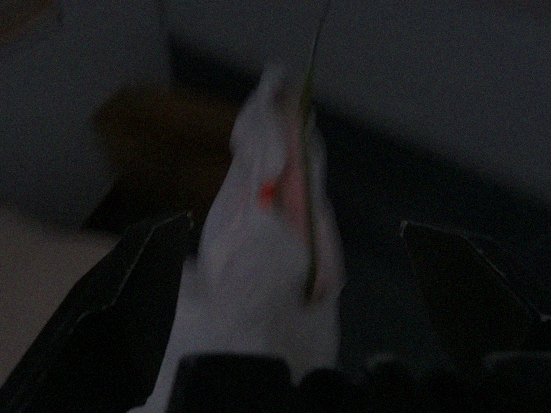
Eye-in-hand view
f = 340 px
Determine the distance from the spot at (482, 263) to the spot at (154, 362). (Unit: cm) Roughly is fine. 7 cm
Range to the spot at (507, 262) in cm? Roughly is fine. 7 cm
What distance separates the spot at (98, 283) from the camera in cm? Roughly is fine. 6 cm
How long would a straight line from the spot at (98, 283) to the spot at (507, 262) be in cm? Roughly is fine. 8 cm
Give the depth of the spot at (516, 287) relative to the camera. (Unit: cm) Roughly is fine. 6 cm
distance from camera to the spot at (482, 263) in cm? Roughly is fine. 7 cm
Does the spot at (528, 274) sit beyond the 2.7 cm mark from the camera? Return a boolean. true
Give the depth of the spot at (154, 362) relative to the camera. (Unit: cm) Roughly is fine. 7 cm
